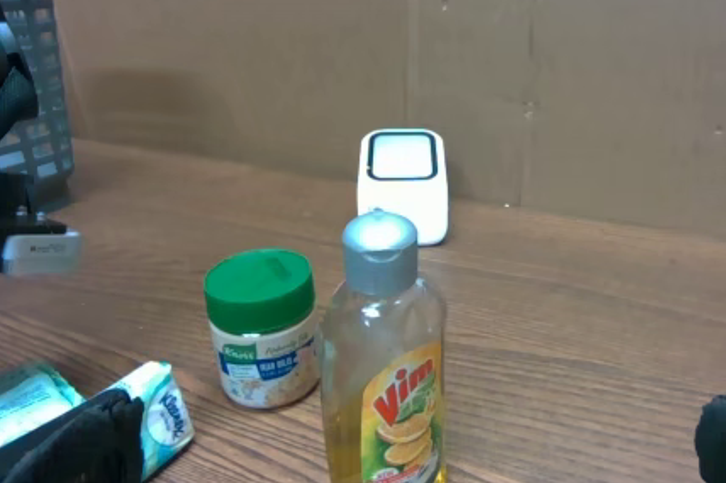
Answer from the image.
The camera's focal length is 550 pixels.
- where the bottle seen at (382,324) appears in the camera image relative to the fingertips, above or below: above
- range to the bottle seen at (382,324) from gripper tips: 5 inches
